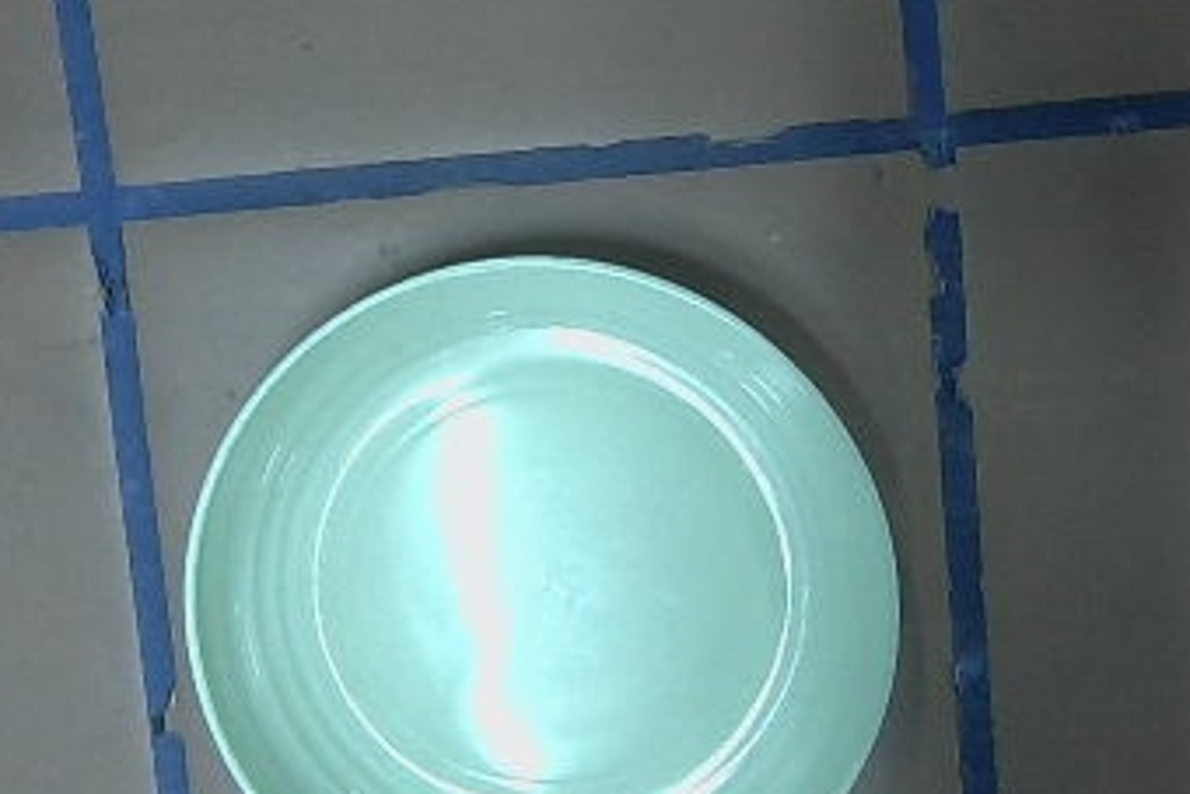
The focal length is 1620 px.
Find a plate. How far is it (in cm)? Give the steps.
Location: (544, 575)
Edges: (187, 605), (894, 605)
Apparent size = 894 - 187 = 707 px
Real size ≈ 20.5 cm
Depth = focal length * real size / apparent size = 1620 * 20.5 / 707 = 47.0 cm
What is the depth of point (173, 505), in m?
0.484
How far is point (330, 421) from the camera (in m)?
0.471
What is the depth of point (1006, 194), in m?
0.461
